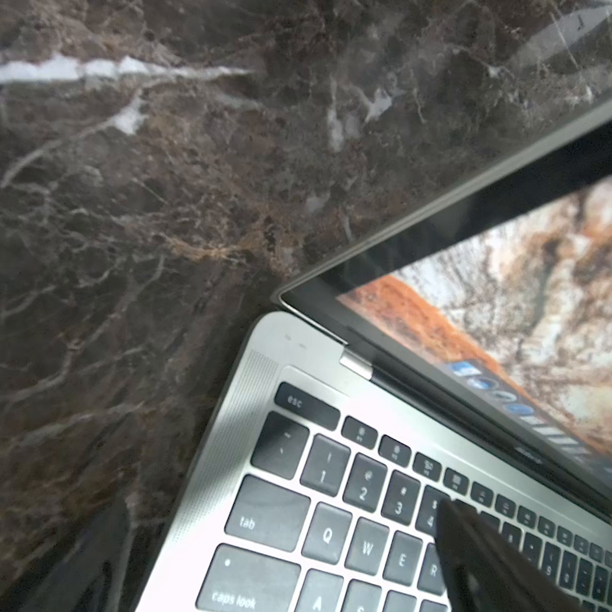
In the photo, the keyboard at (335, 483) is found to the right of the gripper.
Measured along the approach axis, the fingertips are short of the keyboard by 2 centimeters.
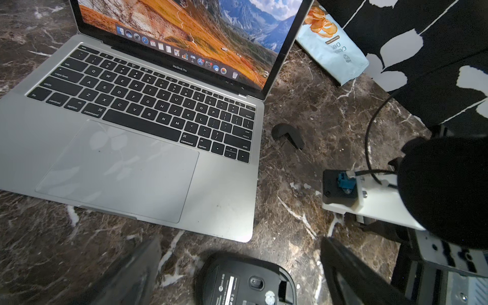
In the photo, the keyboard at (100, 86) is found to the left of the gripper.
Measured along the approach axis, the fingertips are short of the keyboard by 18 centimeters.
